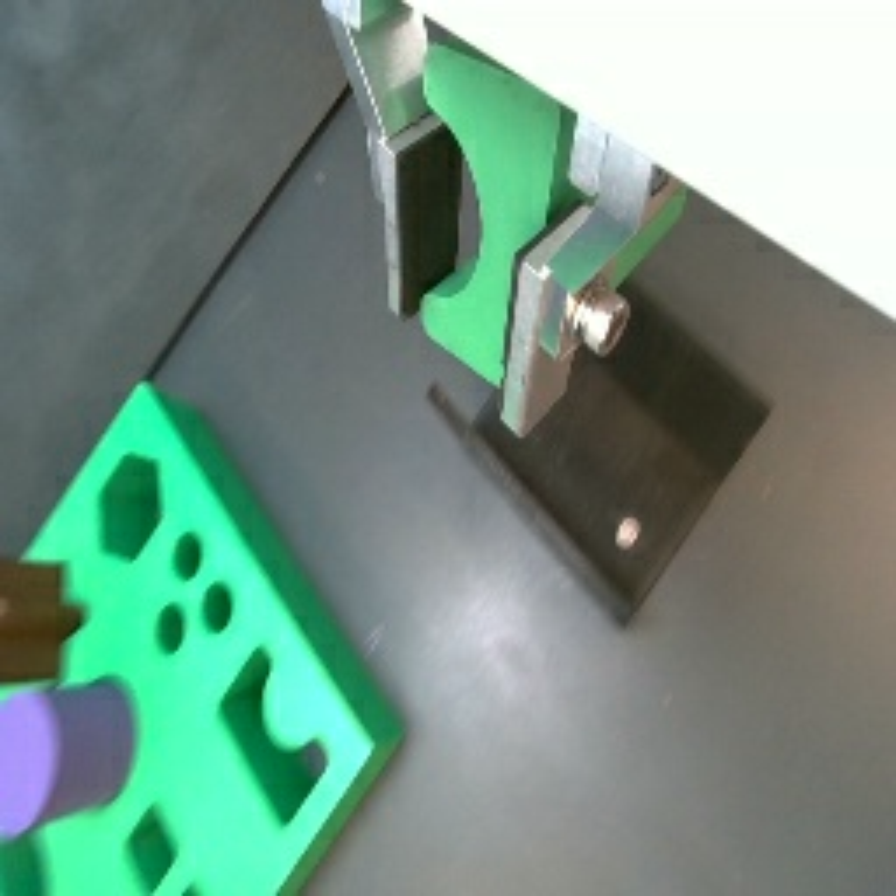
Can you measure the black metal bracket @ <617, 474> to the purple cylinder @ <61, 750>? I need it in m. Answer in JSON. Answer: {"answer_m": 0.298}
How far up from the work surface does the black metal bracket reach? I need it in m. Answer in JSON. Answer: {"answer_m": 0.061}
